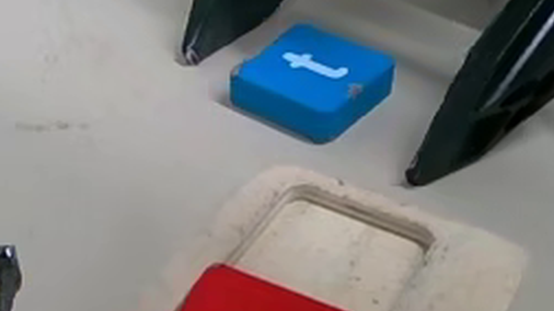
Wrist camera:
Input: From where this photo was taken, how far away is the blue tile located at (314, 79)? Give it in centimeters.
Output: about 20.9 cm
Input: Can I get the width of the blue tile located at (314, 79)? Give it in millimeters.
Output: about 32 mm
